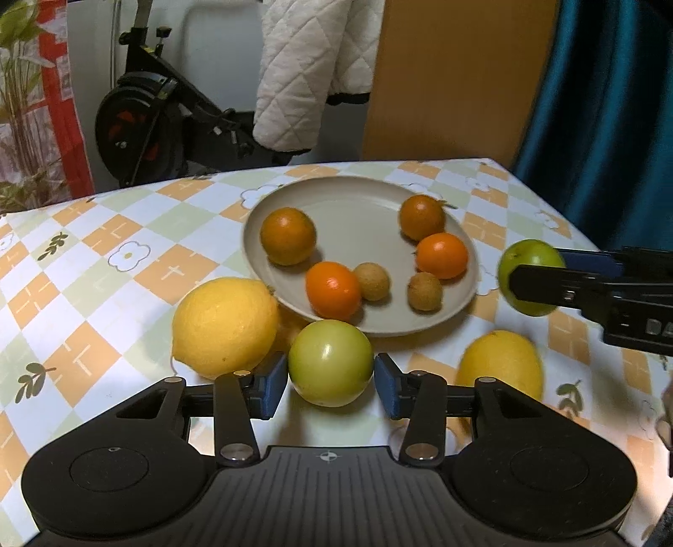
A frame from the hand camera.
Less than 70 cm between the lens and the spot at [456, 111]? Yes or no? yes
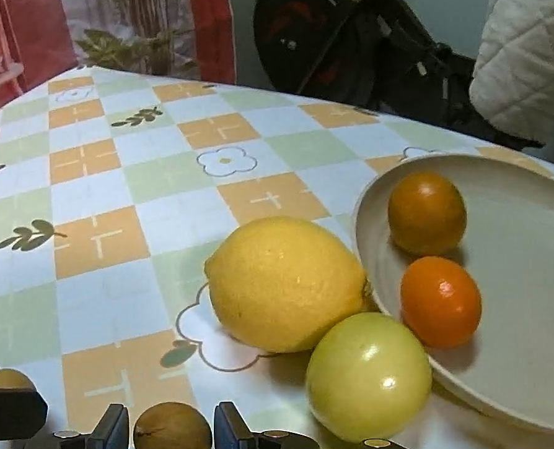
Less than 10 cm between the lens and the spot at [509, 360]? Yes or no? no
